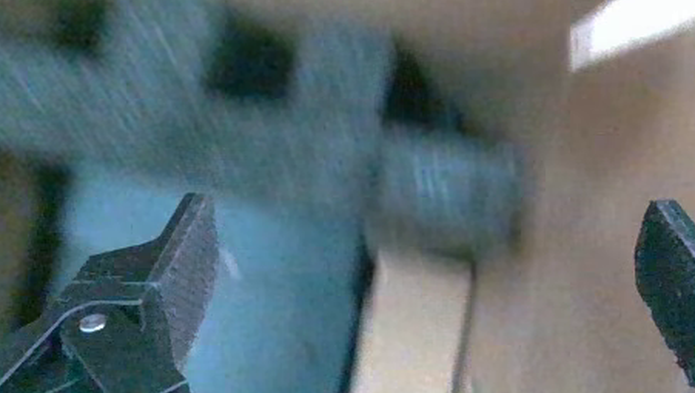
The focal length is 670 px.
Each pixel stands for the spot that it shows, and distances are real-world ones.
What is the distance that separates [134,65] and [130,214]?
99mm

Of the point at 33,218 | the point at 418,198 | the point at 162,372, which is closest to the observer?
the point at 162,372

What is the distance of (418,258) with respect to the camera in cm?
32.6

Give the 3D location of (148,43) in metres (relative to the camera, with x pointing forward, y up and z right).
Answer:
(0.289, 0.065, -0.084)

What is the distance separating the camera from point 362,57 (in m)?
0.29

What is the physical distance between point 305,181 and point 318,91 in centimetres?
3.9

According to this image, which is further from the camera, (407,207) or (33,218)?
(33,218)

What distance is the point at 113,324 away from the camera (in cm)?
10.2

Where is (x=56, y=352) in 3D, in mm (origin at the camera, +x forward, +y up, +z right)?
(103, -23, -43)

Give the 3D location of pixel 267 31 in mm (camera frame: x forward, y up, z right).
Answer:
(312, 76, -37)

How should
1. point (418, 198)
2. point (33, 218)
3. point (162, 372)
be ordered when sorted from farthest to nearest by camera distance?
point (33, 218) > point (418, 198) > point (162, 372)

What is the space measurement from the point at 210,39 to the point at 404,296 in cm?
15.0

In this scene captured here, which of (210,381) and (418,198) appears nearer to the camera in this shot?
(418,198)

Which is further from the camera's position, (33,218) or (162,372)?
(33,218)

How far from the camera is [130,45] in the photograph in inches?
11.34

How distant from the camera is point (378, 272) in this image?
33.0 cm

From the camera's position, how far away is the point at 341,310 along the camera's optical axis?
0.37 metres

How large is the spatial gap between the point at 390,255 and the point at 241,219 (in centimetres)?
8.3

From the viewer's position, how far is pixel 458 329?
0.33m

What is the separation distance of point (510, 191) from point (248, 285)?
0.15 metres

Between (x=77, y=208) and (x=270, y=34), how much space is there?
14.3cm

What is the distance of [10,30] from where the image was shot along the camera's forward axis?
0.33 metres

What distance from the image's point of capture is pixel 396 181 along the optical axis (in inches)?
11.16
